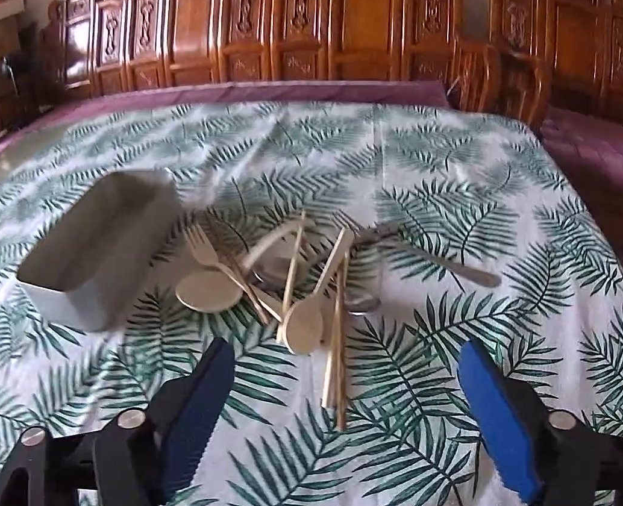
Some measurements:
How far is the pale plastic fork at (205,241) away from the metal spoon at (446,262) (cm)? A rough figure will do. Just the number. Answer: 25
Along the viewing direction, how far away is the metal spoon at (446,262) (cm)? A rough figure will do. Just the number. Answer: 35
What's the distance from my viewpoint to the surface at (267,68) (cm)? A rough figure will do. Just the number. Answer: 129
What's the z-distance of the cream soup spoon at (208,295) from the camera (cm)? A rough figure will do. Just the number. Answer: 31
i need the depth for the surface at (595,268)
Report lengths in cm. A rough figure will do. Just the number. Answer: 33
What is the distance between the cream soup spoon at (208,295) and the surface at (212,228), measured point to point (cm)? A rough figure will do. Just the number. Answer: 12
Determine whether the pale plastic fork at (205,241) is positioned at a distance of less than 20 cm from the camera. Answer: No.
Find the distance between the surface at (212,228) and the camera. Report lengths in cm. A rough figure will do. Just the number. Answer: 41
